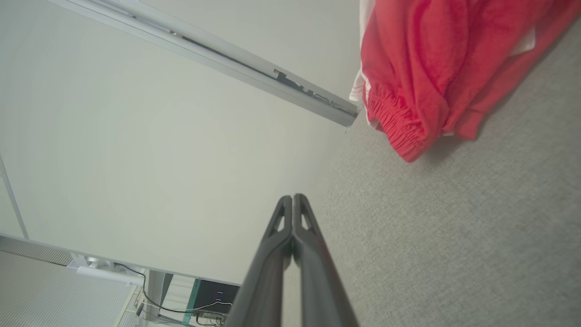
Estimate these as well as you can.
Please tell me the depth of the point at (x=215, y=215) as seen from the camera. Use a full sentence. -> Relative to the camera, the point at (x=215, y=215) sits at a depth of 85.9 cm.
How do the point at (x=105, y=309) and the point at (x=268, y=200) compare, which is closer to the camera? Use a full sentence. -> Between the point at (x=105, y=309) and the point at (x=268, y=200), the one that comes first in depth is the point at (x=268, y=200).
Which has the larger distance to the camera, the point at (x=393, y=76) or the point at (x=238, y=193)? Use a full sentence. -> Of the point at (x=393, y=76) and the point at (x=238, y=193), the more remote from the camera is the point at (x=238, y=193).
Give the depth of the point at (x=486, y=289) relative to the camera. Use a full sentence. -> The camera is separated from the point at (x=486, y=289) by 12.2 cm.
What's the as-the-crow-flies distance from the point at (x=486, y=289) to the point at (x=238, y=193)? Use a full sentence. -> The straight-line distance between the point at (x=486, y=289) and the point at (x=238, y=193) is 75.3 cm.
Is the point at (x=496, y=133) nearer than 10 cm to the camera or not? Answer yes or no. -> No
